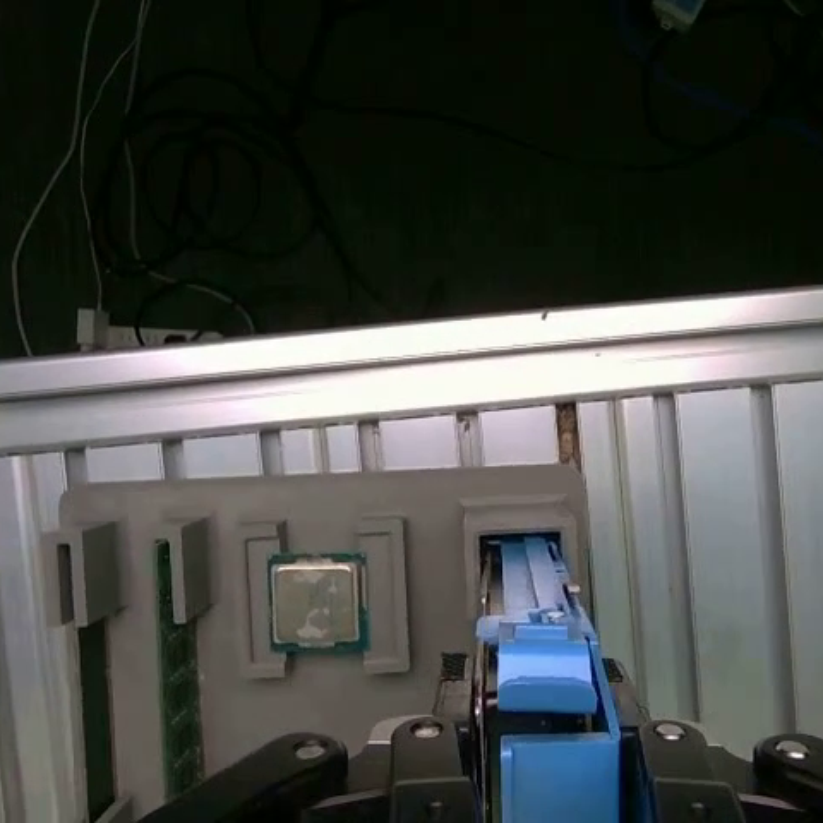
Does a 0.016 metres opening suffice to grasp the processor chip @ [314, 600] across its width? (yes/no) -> no
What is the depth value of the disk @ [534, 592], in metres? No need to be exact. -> 0.18
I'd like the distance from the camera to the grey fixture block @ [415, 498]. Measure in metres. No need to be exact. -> 0.27
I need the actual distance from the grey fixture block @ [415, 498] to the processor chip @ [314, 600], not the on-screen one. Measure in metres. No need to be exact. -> 0.05
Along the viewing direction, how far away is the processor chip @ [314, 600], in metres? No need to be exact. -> 0.25
